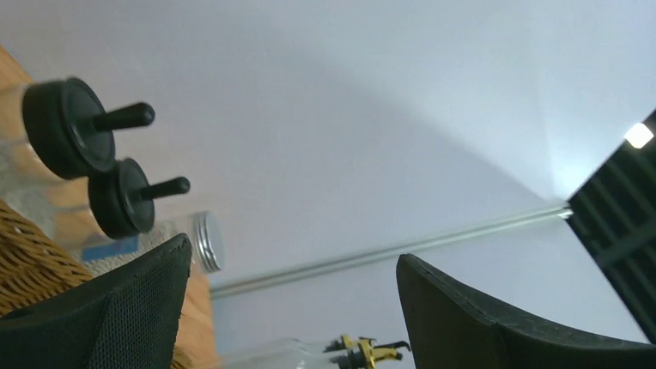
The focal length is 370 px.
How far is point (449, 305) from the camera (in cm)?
9.7
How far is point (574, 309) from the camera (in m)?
0.831
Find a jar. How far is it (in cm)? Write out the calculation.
Position in the image: (45, 120)
Edge pixels: (39, 83), (51, 181)
Span in pixels = √((51 - 39)² + (181 - 83)²) = 99 px
True span ≈ 6.1 cm
Distance from the camera = focal length · true span / span in pixels = 370 · 6.1 / 99 = 22.8 cm
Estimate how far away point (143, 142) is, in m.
0.476
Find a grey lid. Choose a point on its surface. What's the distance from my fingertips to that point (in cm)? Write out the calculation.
Where the fingertips would meet: at (296, 255), depth ≈ 14.9 cm
Grey lid: at (209, 248), depth ≈ 32.2 cm
Ahead = object depth - fingertip depth = 32.2 - 14.9 = 17.3 cm
Right of the fingertips ≈ -7.6 cm
Down from the fingertips ≈ 1.5 cm
Distance = √(ahead² + right² + down²) = √(17.3² + (-7.6)² + 1.5²) = 19.0 cm
